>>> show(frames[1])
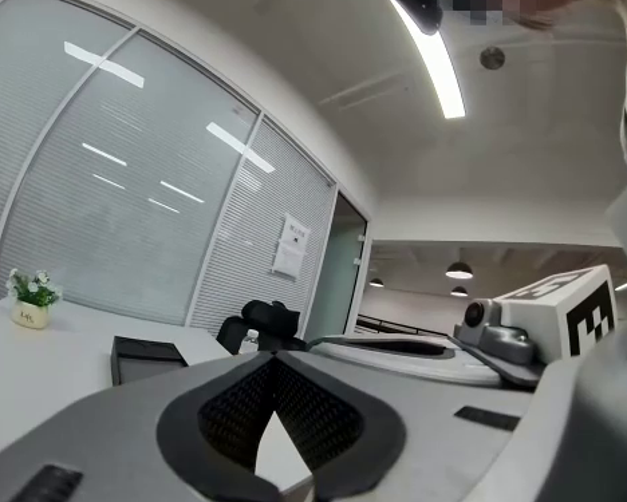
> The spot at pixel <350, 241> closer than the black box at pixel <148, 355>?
No
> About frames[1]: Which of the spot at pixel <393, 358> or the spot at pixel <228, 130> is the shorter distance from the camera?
Going with the spot at pixel <393, 358>.
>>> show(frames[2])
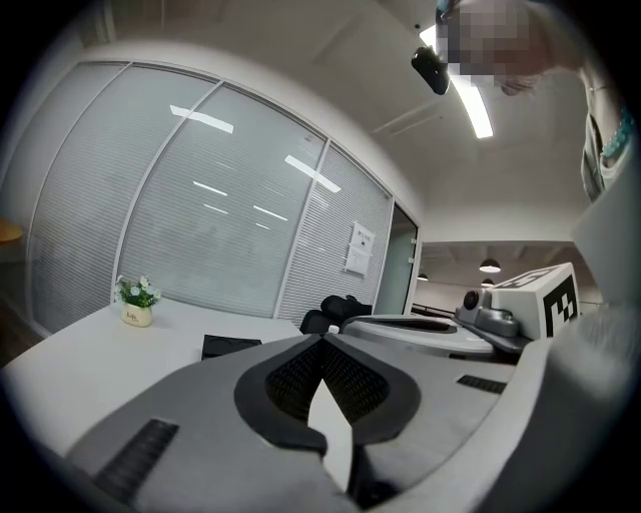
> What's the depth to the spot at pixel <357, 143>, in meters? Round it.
It's 1.5m away.
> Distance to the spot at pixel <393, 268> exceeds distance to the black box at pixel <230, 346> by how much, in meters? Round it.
Depth difference is 2.1m.
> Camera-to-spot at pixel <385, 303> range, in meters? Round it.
2.4m from the camera.
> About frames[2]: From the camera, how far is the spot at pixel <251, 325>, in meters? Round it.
About 0.8m from the camera.
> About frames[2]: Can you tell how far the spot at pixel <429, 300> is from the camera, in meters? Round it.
Looks like 4.9m.
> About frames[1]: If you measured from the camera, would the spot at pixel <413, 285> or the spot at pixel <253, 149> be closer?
The spot at pixel <253, 149> is closer.
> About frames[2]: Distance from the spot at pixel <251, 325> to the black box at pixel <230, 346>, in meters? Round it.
About 0.4m.
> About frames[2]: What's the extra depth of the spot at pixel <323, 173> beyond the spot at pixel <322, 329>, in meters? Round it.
It's 0.3m deeper.
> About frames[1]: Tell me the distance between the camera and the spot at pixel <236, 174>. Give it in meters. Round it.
About 1.3m.
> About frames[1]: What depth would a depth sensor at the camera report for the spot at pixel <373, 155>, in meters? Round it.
It's about 3.0m away.
